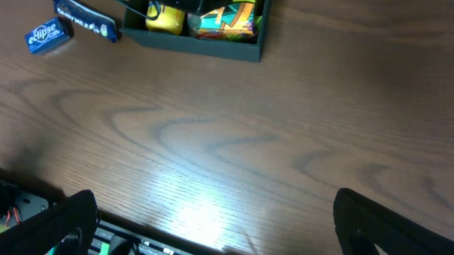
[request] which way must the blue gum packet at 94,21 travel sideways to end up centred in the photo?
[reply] right
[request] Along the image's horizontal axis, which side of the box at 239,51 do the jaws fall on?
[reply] left
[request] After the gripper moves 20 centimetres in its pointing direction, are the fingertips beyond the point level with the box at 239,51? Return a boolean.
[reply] false
